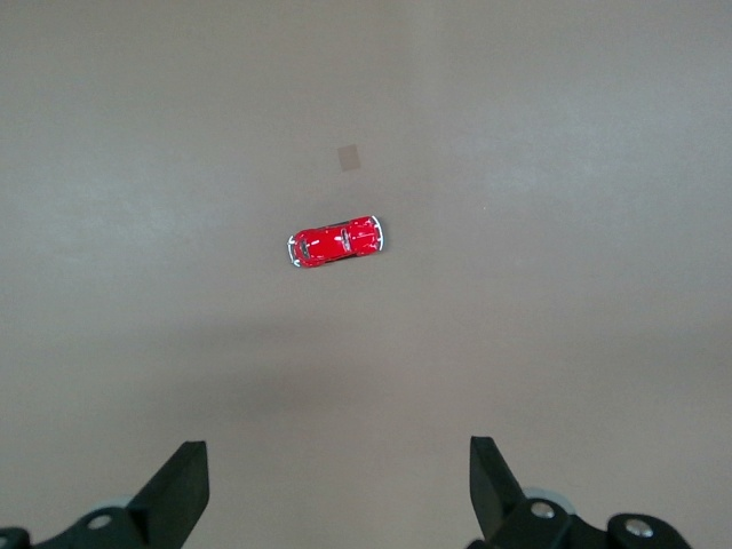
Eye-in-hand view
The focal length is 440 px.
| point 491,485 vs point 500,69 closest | Point 491,485 |
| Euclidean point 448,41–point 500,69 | 0.070 m |
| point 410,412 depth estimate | 0.579 m |
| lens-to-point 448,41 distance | 0.530 m |
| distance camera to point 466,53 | 0.530 m |
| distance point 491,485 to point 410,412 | 0.475 m |
